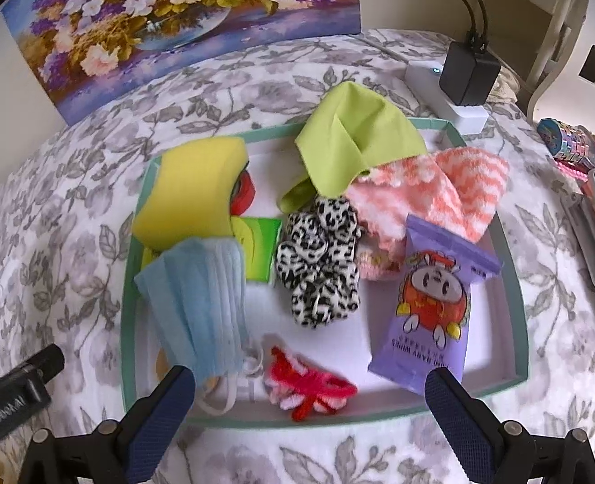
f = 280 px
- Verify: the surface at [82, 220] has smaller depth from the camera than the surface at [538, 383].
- nope
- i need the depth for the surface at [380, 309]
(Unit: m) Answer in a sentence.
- I'd estimate 0.185 m.
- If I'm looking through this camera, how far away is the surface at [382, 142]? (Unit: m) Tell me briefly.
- Roughly 0.182 m.
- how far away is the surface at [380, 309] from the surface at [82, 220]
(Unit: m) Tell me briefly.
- Looks like 0.350 m.
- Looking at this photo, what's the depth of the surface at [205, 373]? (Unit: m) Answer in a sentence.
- It's 0.149 m away.
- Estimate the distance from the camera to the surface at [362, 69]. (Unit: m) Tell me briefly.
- Maybe 0.302 m.
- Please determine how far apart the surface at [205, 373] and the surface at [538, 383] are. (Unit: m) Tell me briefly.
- Around 0.258 m, point to point.
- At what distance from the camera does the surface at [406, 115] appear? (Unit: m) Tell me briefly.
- 0.270 m, roughly.
